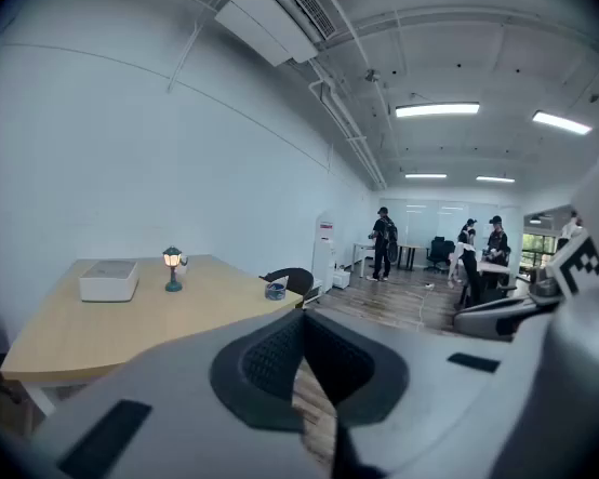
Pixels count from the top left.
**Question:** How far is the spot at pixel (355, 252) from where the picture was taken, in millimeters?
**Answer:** 4167

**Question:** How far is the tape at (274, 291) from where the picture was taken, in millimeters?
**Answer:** 664

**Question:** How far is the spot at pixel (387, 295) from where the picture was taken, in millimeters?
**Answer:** 2565

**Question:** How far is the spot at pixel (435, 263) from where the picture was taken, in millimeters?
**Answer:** 4277

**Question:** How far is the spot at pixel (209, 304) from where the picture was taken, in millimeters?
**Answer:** 559

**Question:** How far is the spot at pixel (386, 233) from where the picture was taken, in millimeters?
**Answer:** 3186

